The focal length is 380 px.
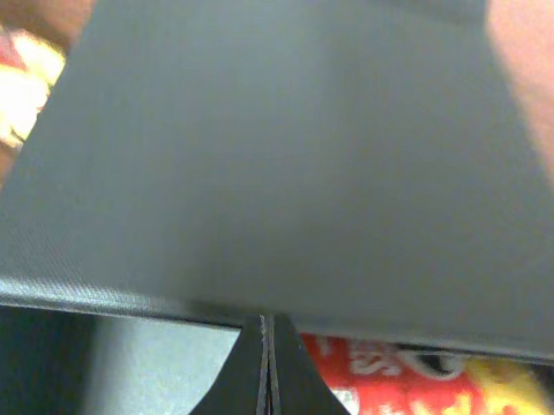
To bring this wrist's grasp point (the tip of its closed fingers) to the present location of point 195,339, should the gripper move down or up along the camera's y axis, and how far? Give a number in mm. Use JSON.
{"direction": "down", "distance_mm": 27}

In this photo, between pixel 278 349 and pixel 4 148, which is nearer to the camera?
pixel 278 349

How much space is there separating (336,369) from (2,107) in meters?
0.165

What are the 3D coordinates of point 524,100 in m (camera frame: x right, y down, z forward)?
(0.147, -0.063, 0.226)

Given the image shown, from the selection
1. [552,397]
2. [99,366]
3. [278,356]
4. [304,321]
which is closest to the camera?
[278,356]

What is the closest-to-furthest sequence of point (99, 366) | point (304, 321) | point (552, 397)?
point (304, 321), point (552, 397), point (99, 366)

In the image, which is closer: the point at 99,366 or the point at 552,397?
the point at 552,397

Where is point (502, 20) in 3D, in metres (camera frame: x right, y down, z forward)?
(0.135, -0.112, 0.227)

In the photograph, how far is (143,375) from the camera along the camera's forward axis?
0.551ft

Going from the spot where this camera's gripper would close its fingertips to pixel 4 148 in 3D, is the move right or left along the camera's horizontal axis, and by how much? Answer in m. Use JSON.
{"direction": "left", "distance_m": 0.122}

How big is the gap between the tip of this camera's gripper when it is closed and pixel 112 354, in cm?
10.5

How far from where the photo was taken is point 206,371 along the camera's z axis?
173 mm

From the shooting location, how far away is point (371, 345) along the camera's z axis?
0.427 feet

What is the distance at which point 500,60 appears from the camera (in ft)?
0.676

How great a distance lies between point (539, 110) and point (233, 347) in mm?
242

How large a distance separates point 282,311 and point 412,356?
0.183ft

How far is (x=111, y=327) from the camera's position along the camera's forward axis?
16.7 centimetres

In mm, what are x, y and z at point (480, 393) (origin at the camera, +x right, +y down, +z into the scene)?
(72, 66, 134)

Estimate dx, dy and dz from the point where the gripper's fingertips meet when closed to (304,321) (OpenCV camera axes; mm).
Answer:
(12, -1, 15)

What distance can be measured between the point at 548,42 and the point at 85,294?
0.932ft

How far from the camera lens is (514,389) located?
13.8 cm

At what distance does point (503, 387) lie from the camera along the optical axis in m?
0.137

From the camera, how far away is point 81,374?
0.162m

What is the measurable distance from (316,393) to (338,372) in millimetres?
72

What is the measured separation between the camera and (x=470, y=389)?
13.3 centimetres

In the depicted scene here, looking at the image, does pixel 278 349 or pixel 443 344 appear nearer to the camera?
pixel 278 349

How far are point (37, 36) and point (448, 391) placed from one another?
230mm
